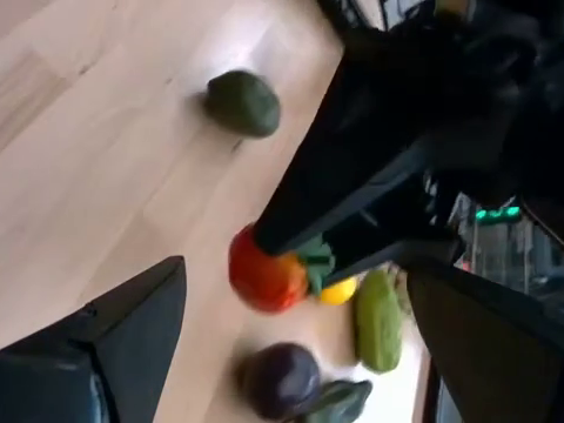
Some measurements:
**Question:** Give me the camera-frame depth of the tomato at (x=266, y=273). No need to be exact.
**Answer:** 5 in

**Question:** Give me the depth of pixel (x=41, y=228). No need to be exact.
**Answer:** 9 in

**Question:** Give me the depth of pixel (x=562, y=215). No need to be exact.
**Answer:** 6 in

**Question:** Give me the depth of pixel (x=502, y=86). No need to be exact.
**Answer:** 4 in

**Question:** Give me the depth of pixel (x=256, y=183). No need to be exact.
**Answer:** 16 in

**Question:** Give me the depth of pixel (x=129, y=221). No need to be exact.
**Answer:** 11 in

